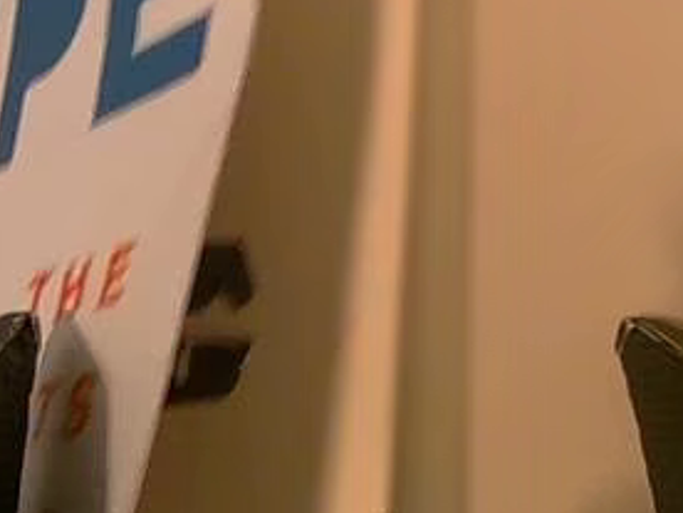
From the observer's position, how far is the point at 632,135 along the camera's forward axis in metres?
0.12

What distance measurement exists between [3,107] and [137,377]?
77 millimetres

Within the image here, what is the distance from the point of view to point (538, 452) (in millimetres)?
116

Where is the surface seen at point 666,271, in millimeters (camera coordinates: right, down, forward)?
(35, 2, 115)

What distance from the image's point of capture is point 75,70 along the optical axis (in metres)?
0.14

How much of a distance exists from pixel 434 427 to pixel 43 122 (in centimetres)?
7.1

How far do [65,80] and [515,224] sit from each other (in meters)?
0.07

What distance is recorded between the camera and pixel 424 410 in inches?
4.67

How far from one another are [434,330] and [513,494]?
0.02m

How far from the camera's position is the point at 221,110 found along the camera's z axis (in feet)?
0.35

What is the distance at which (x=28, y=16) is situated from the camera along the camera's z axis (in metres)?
0.16

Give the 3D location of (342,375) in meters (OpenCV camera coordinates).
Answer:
(0.000, 0.014, 0.120)

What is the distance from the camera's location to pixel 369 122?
0.439 ft

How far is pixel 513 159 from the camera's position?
0.427ft

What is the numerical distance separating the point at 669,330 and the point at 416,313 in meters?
0.03

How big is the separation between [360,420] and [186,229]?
31 mm

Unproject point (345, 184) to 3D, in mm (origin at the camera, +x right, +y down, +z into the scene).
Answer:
(0, -9, 132)

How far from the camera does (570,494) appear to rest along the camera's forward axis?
0.11m
